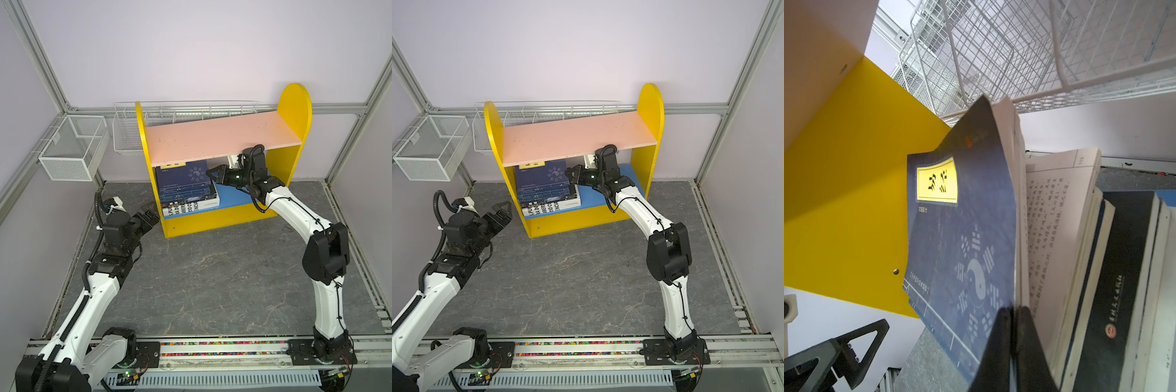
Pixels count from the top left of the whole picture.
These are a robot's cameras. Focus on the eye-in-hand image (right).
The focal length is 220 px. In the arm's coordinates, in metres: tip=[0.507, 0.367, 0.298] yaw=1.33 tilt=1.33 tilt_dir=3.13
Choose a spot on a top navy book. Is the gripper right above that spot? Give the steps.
Top navy book: pixel (961, 241)
Spot straight below the gripper: (1064, 339)
Offset right in the image ≈ -0.030 m
Offset up in the image ≈ 0.044 m
Image right, in the arm's axes = (cos(yaw), sin(yaw)) = (cos(1.33), sin(1.33)) = (0.238, 0.971)
Image up, in the arm's axes = (-sin(yaw), cos(yaw)) = (-0.971, 0.238)
Move = offset right × image right + offset up × image up = -0.030 × (0.238, 0.971) + 0.044 × (-0.971, 0.238) = (-0.050, -0.019) m
New position = tip + move = (0.507, 0.367) + (-0.050, -0.019) = (0.457, 0.348) m
Distance to move = √((-0.050)² + (-0.019)²) = 0.053 m
Lined up (within 0.02 m)? 0.053 ≥ 0.02, so no
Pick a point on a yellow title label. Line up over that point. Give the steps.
Yellow title label: pixel (937, 179)
Spot straight below the gripper: (1064, 339)
Offset right in the image ≈ -0.051 m
Offset up in the image ≈ 0.097 m
Image right, in the arm's axes = (cos(yaw), sin(yaw)) = (cos(1.33), sin(1.33)) = (0.238, 0.971)
Image up, in the arm's axes = (-sin(yaw), cos(yaw)) = (-0.971, 0.238)
Move = offset right × image right + offset up × image up = -0.051 × (0.238, 0.971) + 0.097 × (-0.971, 0.238) = (-0.106, -0.026) m
New position = tip + move = (0.507, 0.367) + (-0.106, -0.026) = (0.401, 0.341) m
Distance to move = √((-0.106)² + (-0.026)²) = 0.109 m
Lined up before moving (within 0.02 m)? 0.109 ≥ 0.02, so no
